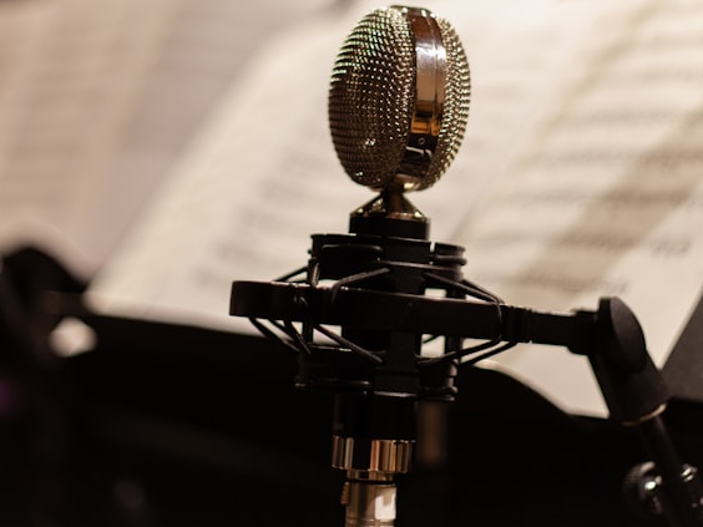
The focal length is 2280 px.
The real-world width of the condenser microphone @ [398, 105] is close to 6cm.
The distance between the lens and the condenser microphone @ [398, 105] is 91cm.
